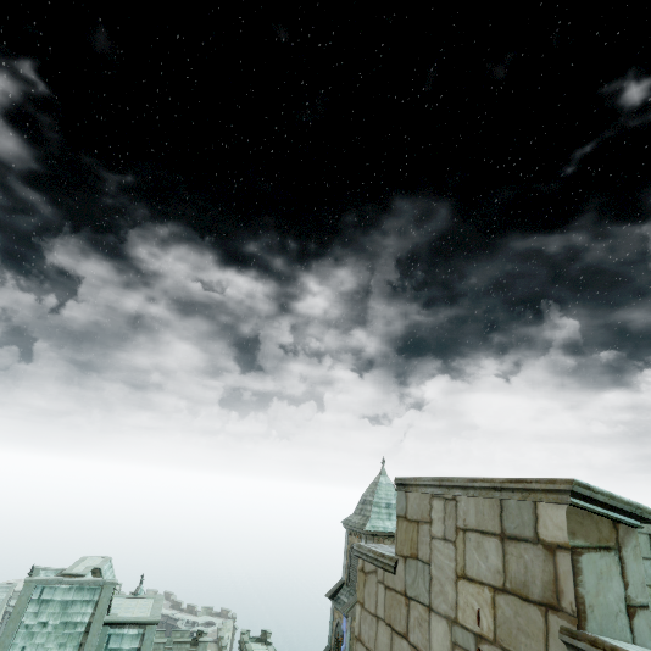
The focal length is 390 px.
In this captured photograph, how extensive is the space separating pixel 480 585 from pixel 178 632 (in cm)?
6159

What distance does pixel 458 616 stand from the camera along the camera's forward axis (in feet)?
9.85

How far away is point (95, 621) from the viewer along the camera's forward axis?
25.6 metres

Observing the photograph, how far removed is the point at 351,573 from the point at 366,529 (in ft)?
17.1

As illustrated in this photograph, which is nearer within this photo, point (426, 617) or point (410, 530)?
point (426, 617)

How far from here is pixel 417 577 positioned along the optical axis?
365 centimetres

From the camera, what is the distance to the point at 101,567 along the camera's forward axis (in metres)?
45.6

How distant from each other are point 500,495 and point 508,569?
19.6 inches

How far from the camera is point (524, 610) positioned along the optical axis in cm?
246

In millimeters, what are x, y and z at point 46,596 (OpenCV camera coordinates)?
(-18553, 18589, 25838)

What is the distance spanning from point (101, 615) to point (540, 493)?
34.2 m

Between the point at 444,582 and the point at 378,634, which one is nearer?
the point at 444,582

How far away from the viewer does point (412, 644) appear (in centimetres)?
346

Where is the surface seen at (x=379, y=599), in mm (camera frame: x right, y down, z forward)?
(624, 3145, 4193)

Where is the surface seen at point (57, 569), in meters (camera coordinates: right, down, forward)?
(-31.24, 29.45, 45.44)

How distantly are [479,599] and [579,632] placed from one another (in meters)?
0.89

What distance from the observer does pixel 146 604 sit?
30.8m

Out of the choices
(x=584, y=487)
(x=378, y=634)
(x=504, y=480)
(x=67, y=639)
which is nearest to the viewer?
(x=584, y=487)

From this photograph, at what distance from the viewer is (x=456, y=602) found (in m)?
3.07

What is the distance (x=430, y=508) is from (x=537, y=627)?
1.40m

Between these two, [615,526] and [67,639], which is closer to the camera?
[615,526]

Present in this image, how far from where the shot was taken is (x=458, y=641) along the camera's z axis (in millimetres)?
2936

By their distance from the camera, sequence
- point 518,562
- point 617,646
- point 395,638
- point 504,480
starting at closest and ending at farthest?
1. point 617,646
2. point 518,562
3. point 504,480
4. point 395,638
